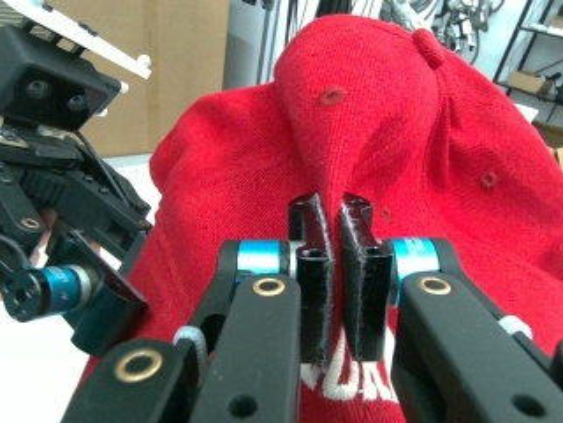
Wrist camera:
Operator: Is the point at [32, 108] less than 10 centimetres out from the lens? Yes or no?
Robot: no
Operator: Give the depth of the point at [372, 404] relative to the camera. Use centimetres.
Robot: 9.0
Operator: how far past the point at [122, 302] is the point at [518, 53], depth-wise
Use centimetres.
Robot: 261.7
Operator: Quick check: how far is the point at [122, 302] from the point at [153, 74]? Use centimetres.
Robot: 169.7
